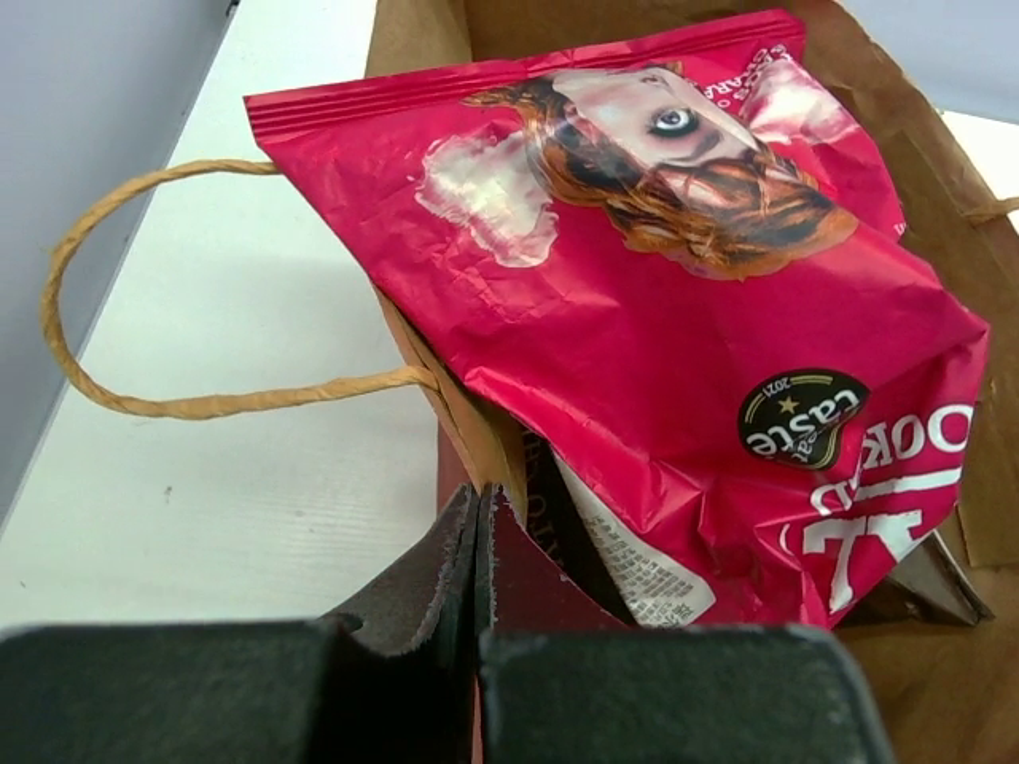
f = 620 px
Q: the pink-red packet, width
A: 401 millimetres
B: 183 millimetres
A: B
